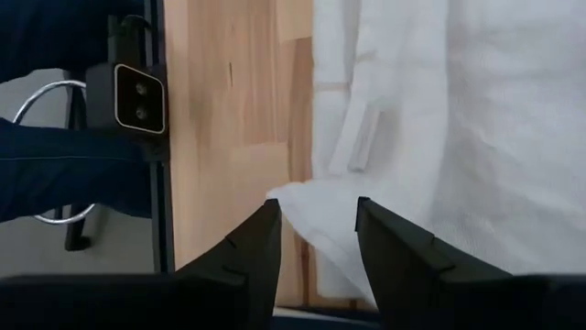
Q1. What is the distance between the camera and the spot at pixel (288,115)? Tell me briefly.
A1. In this image, the depth of the spot at pixel (288,115) is roughly 21.3 cm.

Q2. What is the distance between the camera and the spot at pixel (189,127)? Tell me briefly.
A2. In this image, the depth of the spot at pixel (189,127) is roughly 23.3 cm.

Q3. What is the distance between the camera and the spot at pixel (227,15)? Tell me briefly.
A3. In this image, the depth of the spot at pixel (227,15) is roughly 22.8 cm.

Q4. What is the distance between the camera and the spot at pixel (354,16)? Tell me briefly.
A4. In this image, the depth of the spot at pixel (354,16) is roughly 20.3 cm.

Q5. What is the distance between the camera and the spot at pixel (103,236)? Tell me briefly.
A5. In this image, the depth of the spot at pixel (103,236) is roughly 100.3 cm.

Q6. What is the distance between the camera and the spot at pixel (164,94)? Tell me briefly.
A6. In this image, the depth of the spot at pixel (164,94) is roughly 23.3 cm.

